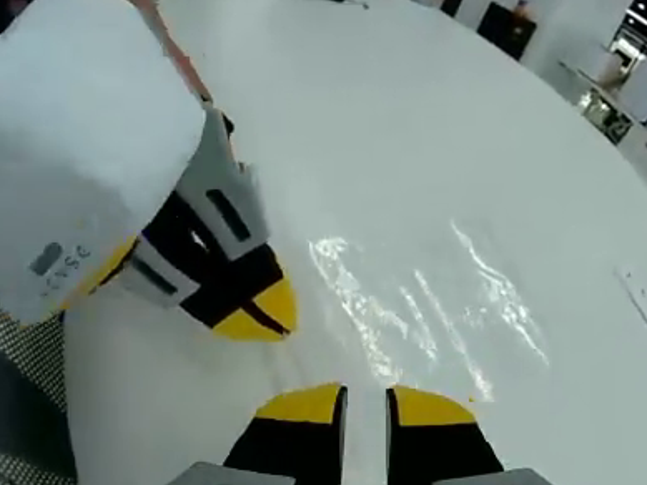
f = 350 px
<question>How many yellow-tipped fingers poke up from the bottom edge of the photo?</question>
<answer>Two yellow-tipped fingers poke up from the bottom edge.</answer>
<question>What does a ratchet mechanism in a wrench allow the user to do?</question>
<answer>It lets the user keep turning a fastener one way without lifting the wrench off after each swing.</answer>
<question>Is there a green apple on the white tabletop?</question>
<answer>No, there is no green apple on the tabletop.</answer>
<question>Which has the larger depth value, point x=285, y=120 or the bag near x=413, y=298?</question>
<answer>point x=285, y=120</answer>
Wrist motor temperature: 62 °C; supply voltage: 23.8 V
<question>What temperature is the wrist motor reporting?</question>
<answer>62 °C</answer>
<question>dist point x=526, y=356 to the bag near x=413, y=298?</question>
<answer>11.1 centimeters</answer>
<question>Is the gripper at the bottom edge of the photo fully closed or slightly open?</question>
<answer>Slightly open</answer>
